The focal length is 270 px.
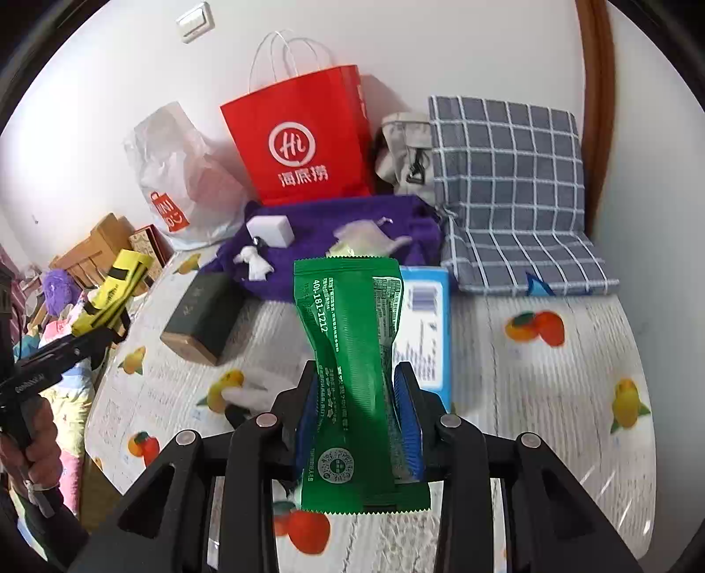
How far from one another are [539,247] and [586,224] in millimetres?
141

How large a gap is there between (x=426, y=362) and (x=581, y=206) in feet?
1.275

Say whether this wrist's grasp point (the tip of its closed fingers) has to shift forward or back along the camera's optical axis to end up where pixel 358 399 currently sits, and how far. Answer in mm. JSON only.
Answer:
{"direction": "back", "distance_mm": 29}

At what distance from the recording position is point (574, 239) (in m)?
0.329

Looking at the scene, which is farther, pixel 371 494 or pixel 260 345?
pixel 260 345

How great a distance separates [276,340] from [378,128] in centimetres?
40.0

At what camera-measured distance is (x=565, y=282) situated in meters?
0.277

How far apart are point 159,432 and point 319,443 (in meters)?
0.344

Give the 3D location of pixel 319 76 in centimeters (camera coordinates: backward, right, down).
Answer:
(-30.8, -5.9, -34.0)

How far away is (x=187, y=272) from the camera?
1.619 ft

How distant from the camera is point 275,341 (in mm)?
340

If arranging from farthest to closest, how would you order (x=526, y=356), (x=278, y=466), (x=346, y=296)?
1. (x=526, y=356)
2. (x=346, y=296)
3. (x=278, y=466)

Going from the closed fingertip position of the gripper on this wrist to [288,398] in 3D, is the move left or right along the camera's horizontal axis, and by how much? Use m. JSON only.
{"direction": "left", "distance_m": 0.025}

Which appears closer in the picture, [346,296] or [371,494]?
[371,494]

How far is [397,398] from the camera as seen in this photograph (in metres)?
0.100

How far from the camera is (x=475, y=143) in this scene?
0.312m

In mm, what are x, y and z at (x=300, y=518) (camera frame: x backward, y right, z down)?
(-194, -55, 210)

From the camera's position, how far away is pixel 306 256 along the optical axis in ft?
1.420

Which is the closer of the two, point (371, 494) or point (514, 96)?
point (371, 494)

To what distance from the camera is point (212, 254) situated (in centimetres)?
50.8

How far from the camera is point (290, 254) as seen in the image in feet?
1.461

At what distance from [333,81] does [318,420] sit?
1.433 ft

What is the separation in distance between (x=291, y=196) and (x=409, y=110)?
29.2 cm

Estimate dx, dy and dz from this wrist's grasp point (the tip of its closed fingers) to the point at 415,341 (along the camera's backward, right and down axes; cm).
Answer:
(-10.8, 5.0, 0.1)

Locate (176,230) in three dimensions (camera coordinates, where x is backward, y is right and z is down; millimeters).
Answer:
(-473, -386, -149)

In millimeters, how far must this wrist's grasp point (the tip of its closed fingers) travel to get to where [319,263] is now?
58

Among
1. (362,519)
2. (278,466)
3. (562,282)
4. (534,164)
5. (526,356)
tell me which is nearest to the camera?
(278,466)
